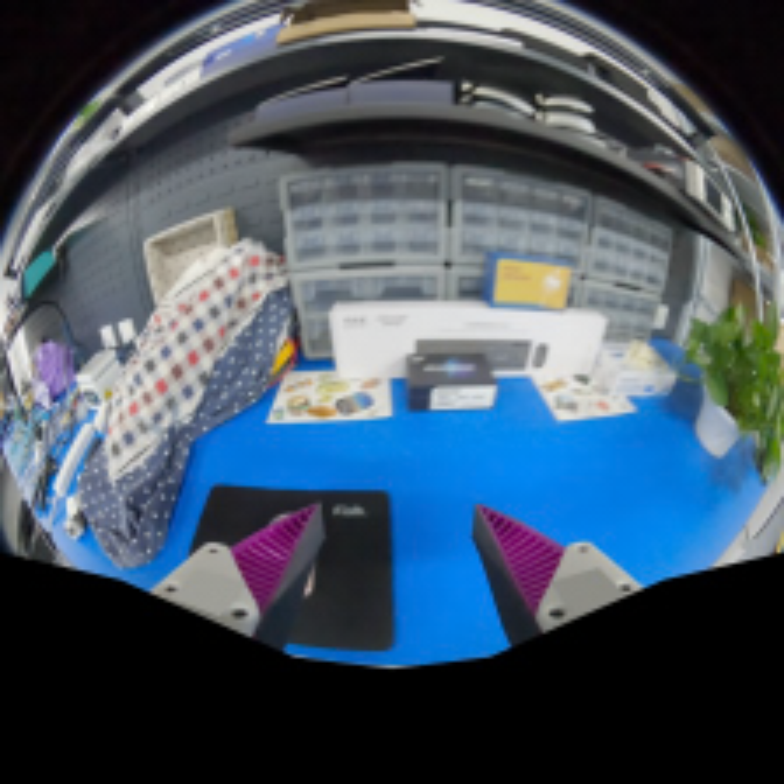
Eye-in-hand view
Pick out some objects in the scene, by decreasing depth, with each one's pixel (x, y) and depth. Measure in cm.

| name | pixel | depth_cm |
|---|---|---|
| sticker sheet | [302, 397] | 54.4 |
| long white box | [369, 337] | 52.9 |
| sticker sheet | [568, 397] | 51.7 |
| small black box | [435, 379] | 48.7 |
| yellow box | [512, 281] | 46.0 |
| checkered cloth | [211, 302] | 44.2 |
| black mouse pad | [348, 607] | 25.4 |
| purple object | [264, 558] | 9.6 |
| purple object | [530, 558] | 9.4 |

